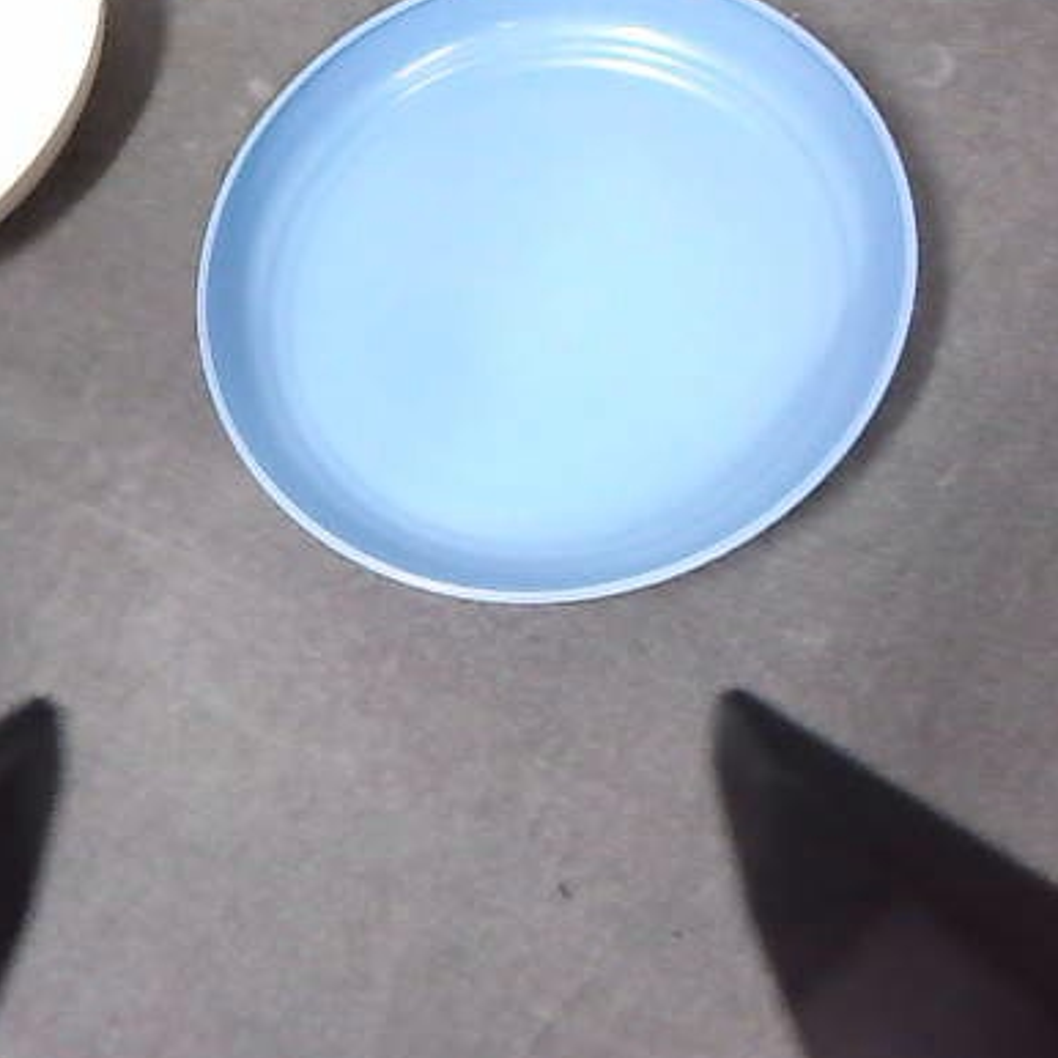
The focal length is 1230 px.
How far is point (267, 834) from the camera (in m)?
0.335
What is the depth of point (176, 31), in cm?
43.7
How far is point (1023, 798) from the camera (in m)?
0.299
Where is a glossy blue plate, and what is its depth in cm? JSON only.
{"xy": [560, 278], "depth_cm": 37.0}
